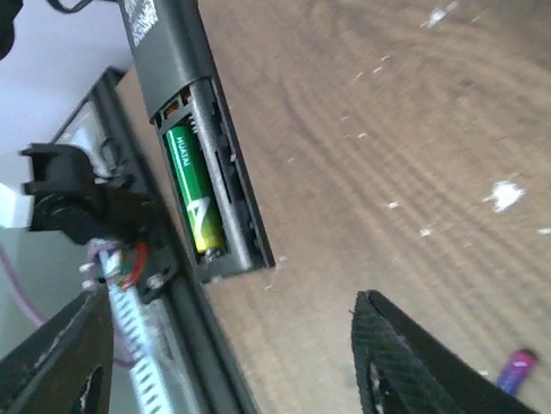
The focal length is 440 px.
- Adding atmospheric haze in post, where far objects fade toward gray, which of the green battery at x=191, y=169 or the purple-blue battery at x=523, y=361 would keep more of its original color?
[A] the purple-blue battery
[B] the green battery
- B
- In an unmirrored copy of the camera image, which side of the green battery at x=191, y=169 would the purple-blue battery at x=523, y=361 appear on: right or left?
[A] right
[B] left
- A
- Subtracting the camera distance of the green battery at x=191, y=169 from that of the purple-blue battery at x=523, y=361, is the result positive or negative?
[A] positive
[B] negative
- A
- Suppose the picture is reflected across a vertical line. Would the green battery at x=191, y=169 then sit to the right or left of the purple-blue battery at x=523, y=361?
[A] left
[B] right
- B
